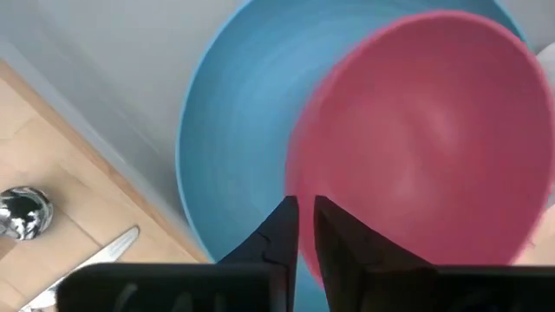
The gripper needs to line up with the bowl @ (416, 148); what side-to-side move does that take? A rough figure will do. 3 in to the right
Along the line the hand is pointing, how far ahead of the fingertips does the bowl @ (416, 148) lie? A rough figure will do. 3 in
